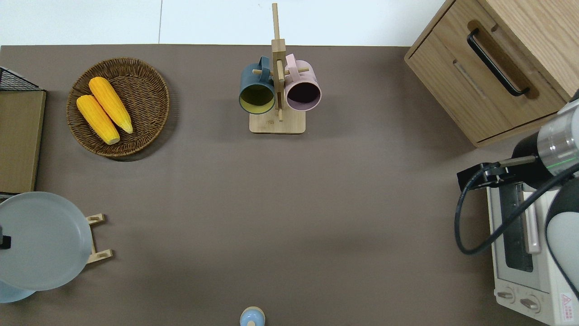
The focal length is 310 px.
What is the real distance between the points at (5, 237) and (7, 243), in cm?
1.0
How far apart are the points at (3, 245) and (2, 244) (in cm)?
0.3
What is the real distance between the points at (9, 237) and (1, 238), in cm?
1.4
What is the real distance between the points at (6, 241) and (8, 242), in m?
0.004
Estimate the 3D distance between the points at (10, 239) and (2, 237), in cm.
1.4
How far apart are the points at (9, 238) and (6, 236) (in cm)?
0.7
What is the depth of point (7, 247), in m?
0.54
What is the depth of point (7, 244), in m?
0.53
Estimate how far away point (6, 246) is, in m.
0.54
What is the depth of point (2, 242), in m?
0.52
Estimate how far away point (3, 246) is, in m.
0.53
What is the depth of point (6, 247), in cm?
53.4
